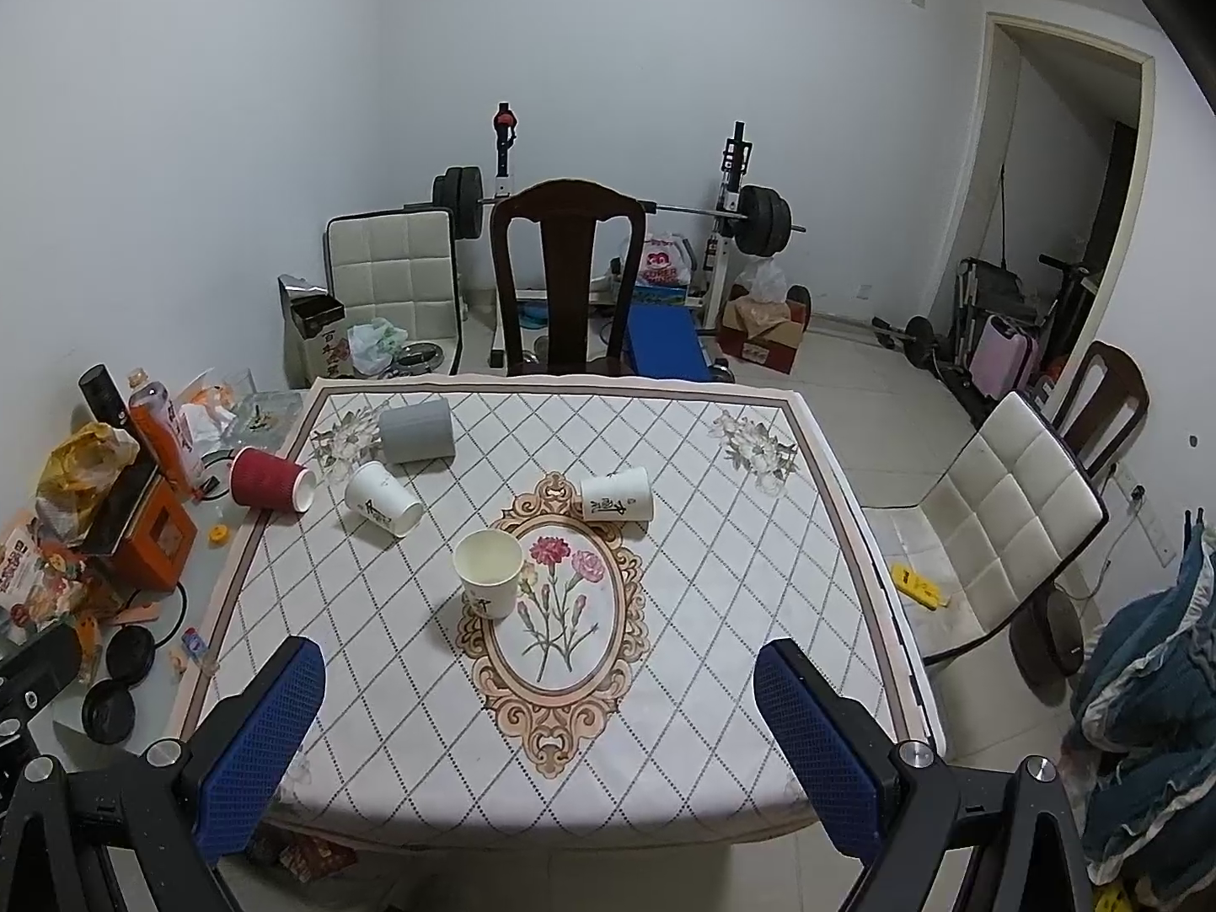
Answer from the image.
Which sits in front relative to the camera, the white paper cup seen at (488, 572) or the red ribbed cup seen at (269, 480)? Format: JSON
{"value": "white paper cup"}

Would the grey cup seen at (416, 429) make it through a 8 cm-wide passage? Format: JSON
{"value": false}

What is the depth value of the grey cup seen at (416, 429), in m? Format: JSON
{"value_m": 0.717}

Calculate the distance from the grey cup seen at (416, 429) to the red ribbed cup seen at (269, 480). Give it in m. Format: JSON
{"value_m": 0.223}

